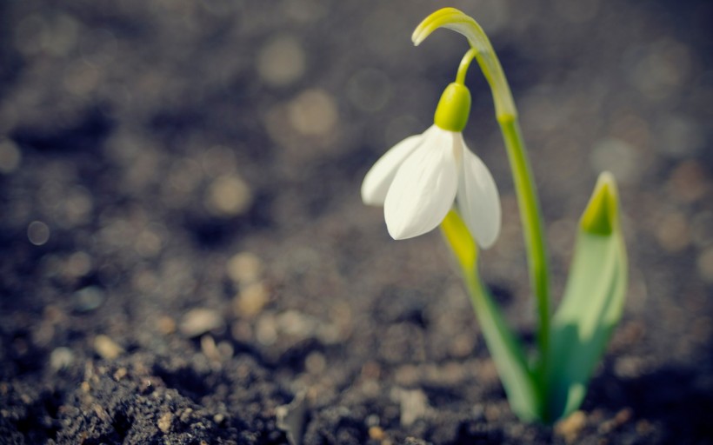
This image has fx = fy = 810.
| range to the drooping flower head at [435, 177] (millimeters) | 152 |
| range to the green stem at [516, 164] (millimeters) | 164 |
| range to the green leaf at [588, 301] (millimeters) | 186 |
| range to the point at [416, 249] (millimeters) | 257 |
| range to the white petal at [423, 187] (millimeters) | 151 |
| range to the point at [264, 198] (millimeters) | 266 |
